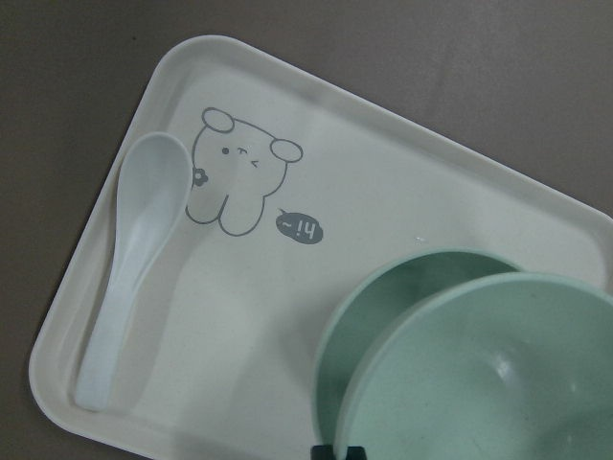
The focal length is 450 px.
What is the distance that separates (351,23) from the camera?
0.864 ft

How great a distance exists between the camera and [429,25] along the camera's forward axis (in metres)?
0.27

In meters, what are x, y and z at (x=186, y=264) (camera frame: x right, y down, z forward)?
(-0.066, 0.018, 0.245)

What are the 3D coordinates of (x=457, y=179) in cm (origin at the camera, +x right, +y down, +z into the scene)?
(9.1, -3.2, 27.1)

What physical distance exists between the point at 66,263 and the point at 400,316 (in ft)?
0.58

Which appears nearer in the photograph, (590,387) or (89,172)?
(590,387)

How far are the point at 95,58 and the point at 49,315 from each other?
13.8cm

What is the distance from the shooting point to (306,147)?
256 millimetres

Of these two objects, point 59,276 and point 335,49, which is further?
point 335,49

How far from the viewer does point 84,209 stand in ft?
0.78

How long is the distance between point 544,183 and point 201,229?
0.21 m

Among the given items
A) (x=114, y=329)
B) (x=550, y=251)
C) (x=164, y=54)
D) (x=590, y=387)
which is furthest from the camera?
(x=550, y=251)

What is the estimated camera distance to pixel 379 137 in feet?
0.86

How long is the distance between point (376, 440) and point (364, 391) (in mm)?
34

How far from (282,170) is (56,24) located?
0.467 feet

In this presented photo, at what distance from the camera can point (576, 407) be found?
19.2 cm

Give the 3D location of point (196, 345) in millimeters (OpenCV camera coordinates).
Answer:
(-61, 62, 245)

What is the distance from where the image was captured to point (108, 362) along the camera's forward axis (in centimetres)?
22.3

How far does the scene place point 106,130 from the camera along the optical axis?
240 mm

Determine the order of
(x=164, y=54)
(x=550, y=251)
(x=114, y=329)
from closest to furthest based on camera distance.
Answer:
(x=114, y=329) → (x=164, y=54) → (x=550, y=251)

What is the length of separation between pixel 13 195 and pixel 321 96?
0.17 m

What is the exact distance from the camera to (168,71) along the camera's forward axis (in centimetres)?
23.7
